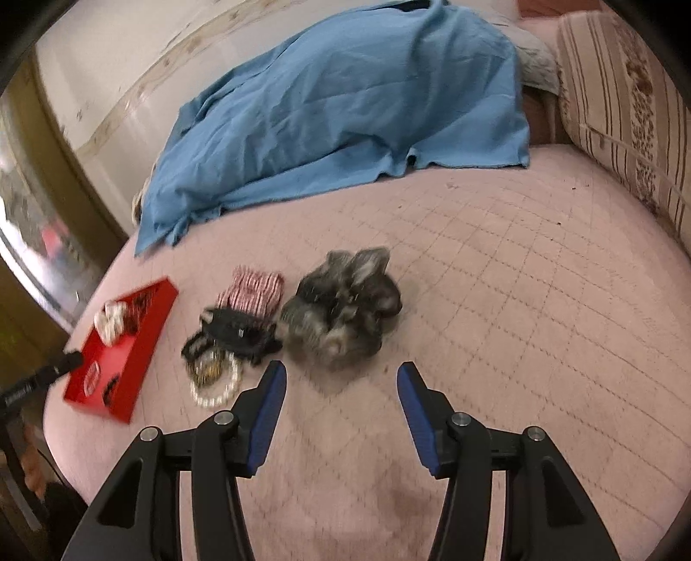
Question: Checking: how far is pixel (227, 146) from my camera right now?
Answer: From the lens, pixel (227, 146) is about 45.4 centimetres away.

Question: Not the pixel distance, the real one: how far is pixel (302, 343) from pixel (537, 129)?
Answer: The straight-line distance between pixel (302, 343) and pixel (537, 129) is 62.6 centimetres.

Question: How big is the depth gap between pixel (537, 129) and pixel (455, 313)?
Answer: Pixel (537, 129) is more remote from the camera than pixel (455, 313) by 15.3 centimetres.

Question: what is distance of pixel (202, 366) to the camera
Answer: From the viewpoint of this photo, pixel (202, 366) is 24.6 centimetres away.

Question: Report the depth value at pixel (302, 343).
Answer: The scene depth at pixel (302, 343) is 20.0 centimetres.

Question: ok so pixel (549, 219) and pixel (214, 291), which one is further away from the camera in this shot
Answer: As for pixel (549, 219) and pixel (214, 291), the farther away is pixel (214, 291).

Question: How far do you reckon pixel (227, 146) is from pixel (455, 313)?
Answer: The direct distance between pixel (227, 146) and pixel (455, 313) works out to 53.1 centimetres.

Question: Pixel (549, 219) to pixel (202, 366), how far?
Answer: Going straight from pixel (549, 219) to pixel (202, 366) covers 43.5 centimetres.

